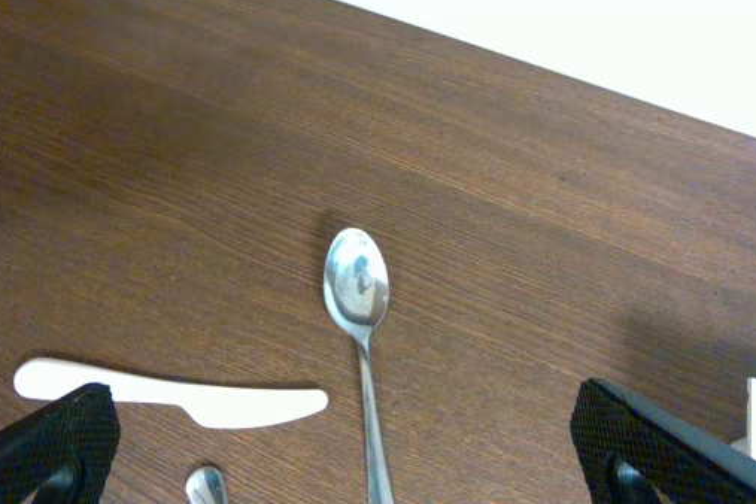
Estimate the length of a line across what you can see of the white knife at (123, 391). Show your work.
Actual size ~ 17.3 cm
Edges: (13, 379), (313, 414)
Apparent size = sqrt((313 - 13)**2 + (414 - 379)**2) = 302 px
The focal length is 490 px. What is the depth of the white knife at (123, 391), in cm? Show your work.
Distance = focal length * actual size / apparent size = 490 * 17.3 / 302 = 28.1 cm
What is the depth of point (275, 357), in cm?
29.2
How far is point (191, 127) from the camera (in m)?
0.363
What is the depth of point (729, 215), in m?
0.354
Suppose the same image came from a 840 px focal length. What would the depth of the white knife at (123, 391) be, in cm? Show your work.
Distance = focal length * actual size / apparent size = 840 * 17.3 / 302 = 48.1 cm
